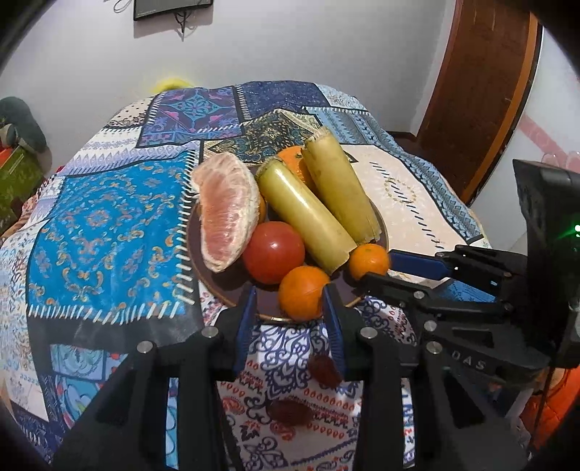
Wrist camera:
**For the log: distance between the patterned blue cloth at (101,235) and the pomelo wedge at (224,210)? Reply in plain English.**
I get 16.4cm.

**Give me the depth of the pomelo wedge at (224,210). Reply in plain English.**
The pomelo wedge at (224,210) sits about 15.1cm away.

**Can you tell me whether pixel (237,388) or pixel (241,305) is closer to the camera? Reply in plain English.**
It looks like pixel (241,305) is nearer.

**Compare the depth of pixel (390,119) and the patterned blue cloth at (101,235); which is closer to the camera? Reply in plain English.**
It's the patterned blue cloth at (101,235).

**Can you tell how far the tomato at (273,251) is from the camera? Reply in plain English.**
About 15.6cm from the camera.

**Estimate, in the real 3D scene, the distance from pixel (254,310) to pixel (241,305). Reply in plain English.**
My estimate is 1.1cm.

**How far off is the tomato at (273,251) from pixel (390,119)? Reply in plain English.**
~204.2cm

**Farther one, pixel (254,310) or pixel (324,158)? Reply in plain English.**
I'd go with pixel (324,158).

